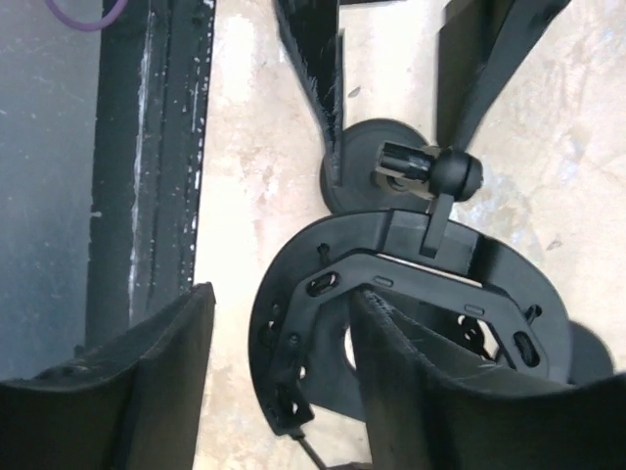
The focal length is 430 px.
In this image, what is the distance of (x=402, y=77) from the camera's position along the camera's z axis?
0.405 metres

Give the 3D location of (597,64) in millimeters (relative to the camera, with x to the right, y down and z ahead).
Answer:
(254, -153, 397)

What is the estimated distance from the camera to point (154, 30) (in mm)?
403

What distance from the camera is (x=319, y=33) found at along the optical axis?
0.456 ft

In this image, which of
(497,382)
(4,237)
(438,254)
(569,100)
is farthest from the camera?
(4,237)

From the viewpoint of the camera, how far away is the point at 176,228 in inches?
16.82

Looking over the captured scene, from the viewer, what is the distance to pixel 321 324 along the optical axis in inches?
6.07

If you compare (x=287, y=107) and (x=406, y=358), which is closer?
(x=406, y=358)

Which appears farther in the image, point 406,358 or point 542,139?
point 542,139

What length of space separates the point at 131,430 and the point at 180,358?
0.029 meters

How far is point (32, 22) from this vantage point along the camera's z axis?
40.4 centimetres

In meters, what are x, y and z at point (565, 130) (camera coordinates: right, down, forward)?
(0.231, -0.096, 0.405)

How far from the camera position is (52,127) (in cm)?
41.5

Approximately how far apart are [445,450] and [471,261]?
0.092m

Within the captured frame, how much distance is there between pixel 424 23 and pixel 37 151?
0.402m

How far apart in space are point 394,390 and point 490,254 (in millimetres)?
73

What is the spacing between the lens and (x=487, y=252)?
0.144 m

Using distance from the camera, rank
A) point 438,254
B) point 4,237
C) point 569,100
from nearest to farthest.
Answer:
point 438,254 < point 569,100 < point 4,237

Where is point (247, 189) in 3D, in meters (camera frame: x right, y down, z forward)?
(-0.066, -0.045, 0.423)

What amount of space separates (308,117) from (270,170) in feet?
0.208

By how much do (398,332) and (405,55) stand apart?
0.363 metres

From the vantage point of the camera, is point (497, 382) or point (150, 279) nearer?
point (497, 382)

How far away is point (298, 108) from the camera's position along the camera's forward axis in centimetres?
41.2
